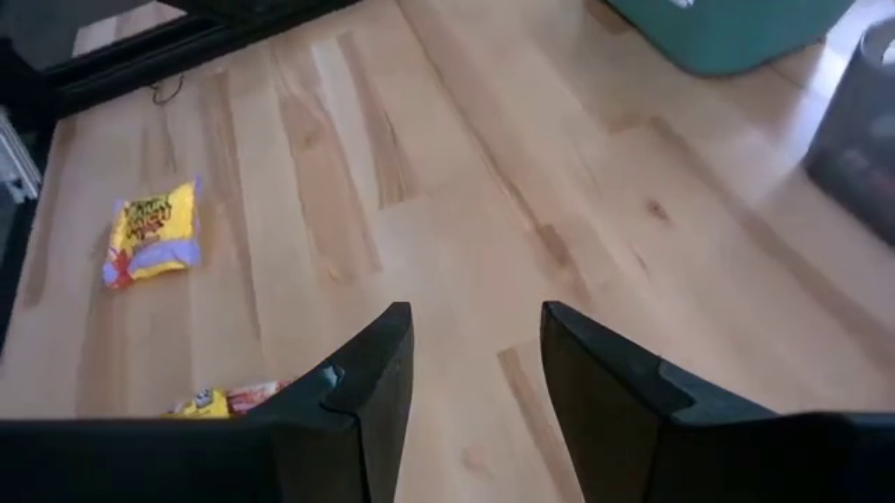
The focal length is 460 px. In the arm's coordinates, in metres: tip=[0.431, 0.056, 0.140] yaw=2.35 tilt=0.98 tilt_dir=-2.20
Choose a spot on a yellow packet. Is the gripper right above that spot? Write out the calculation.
Yellow packet: pixel (154, 242)
Going straight down, the gripper lands at: (535, 447)
Gap right in the image ≈ -0.253 m
Gap up in the image ≈ 0.143 m
Image right, in the arm's axes = (cos(yaw), sin(yaw)) = (cos(2.35), sin(2.35)) = (-0.703, 0.711)
Image up, in the arm's axes = (-sin(yaw), cos(yaw)) = (-0.711, -0.703)
Move = gap right × image right + gap up × image up = -0.253 × (-0.703, 0.711) + 0.143 × (-0.711, -0.703) = (0.076, -0.280) m
Target = tip + move = (0.431, 0.056) + (0.076, -0.280) = (0.507, -0.224) m
Distance to move = √(0.076² + (-0.280)²) = 0.290 m
Lined up (within 0.02 m)? 0.290 ≥ 0.02, so no
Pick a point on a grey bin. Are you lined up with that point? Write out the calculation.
Grey bin: pixel (849, 159)
Going straight down, the gripper lands at: (535, 447)
Gap right in the image ≈ 0.184 m
Gap up in the image ≈ 0.131 m
Image right, in the arm's axes = (cos(yaw), sin(yaw)) = (cos(2.35), sin(2.35)) = (-0.703, 0.711)
Image up, in the arm's axes = (-sin(yaw), cos(yaw)) = (-0.711, -0.703)
Move = gap right × image right + gap up × image up = 0.184 × (-0.703, 0.711) + 0.131 × (-0.711, -0.703) = (-0.222, 0.039) m
Target = tip + move = (0.431, 0.056) + (-0.222, 0.039) = (0.209, 0.095) m
Distance to move = √((-0.222)² + 0.039²) = 0.225 m
Lined up (within 0.02 m)? 0.225 ≥ 0.02, so no
